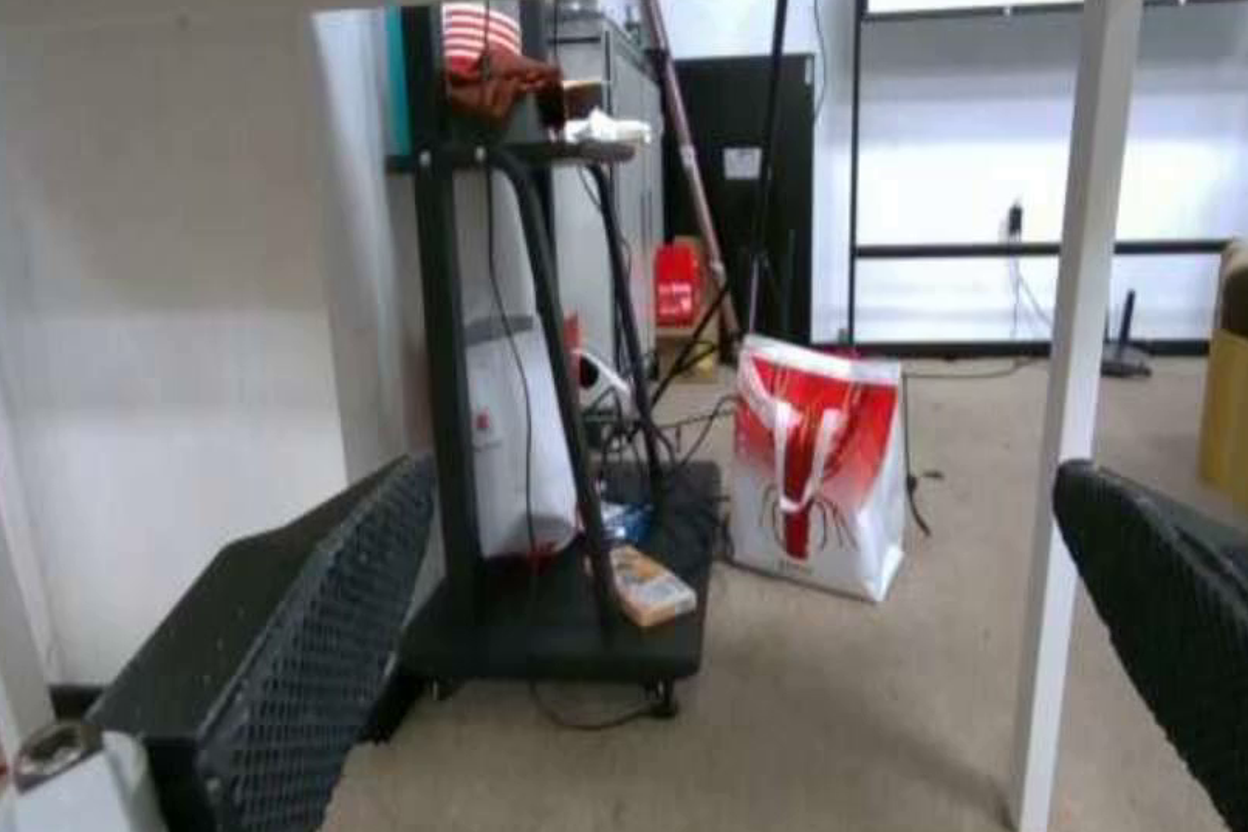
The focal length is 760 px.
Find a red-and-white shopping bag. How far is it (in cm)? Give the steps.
Location: (818, 487)
Opposite edges: (730, 460), (906, 478)
Size in the image = √((906 − 730)² + (478 − 460)²) = 177 px
Actual size ≈ 31.1 cm
Distance from the camera = focal length × actual size ÷ size in the image = 760 × 31.1 ÷ 177 = 133.5 cm
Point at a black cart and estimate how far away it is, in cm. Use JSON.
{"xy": [553, 612], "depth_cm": 111.0}
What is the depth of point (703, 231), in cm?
275.4
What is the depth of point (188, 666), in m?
0.07
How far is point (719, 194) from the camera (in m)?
2.79
